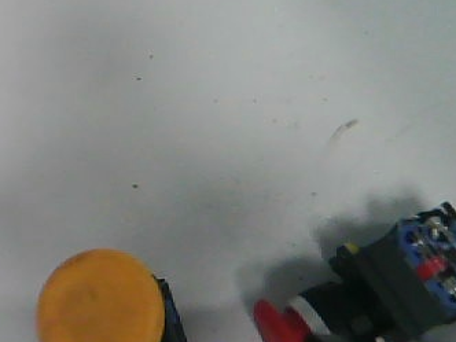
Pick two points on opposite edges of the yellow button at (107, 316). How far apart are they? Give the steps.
True span ~ 3.6 cm
Edge pixels: (37, 316), (164, 316)
Span in pixels = 164 - 37 = 127 px
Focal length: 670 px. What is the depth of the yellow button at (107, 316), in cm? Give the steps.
Depth = focal length * true span / span in pixels = 670 * 3.6 / 127 = 19.0 cm
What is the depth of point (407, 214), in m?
0.25
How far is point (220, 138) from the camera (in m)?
0.27
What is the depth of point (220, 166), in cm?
27.0
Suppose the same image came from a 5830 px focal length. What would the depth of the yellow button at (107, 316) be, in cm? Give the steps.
Depth = focal length * true span / span in pixels = 5830 * 3.6 / 127 = 165.3 cm
